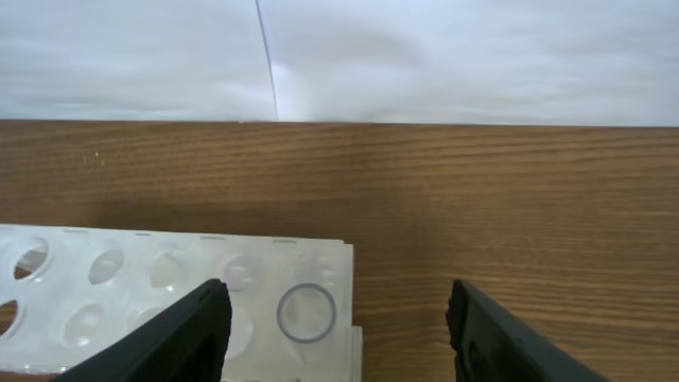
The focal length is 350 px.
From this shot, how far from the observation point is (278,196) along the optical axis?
26.7 cm

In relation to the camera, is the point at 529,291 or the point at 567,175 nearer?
the point at 529,291

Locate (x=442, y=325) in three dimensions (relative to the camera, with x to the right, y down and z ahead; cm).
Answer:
(6.6, 8.3, 22.0)

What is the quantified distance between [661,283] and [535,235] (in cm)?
8.4

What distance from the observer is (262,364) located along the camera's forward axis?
0.131m

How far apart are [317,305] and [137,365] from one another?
0.273 feet

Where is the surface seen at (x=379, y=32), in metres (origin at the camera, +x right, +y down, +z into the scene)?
(0.026, -0.108, 0.231)

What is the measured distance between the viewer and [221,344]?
9.2 cm

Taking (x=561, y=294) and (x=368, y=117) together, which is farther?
(x=368, y=117)

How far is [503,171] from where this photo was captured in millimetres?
282

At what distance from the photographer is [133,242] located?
14.9 cm

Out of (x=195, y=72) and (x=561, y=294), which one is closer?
(x=561, y=294)

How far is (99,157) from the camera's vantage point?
28.4cm

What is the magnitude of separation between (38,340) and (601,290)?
0.310m

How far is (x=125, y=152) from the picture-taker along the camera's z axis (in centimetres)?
28.7

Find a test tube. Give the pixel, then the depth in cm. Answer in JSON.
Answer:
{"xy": [306, 312], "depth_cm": 13.6}

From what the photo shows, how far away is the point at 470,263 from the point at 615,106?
18.9 centimetres

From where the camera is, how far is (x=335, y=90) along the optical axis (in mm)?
276
